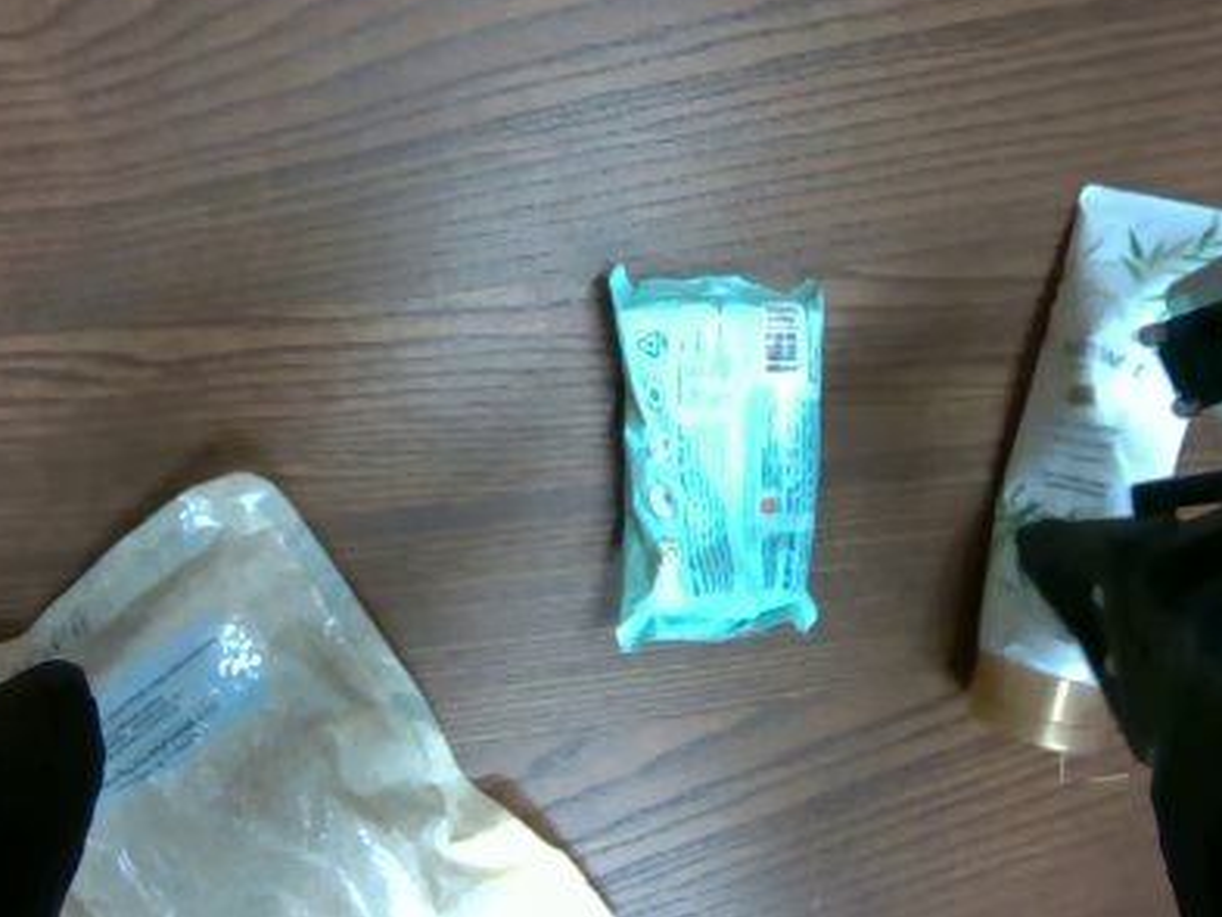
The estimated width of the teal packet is 7 cm.
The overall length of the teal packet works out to 13 cm.
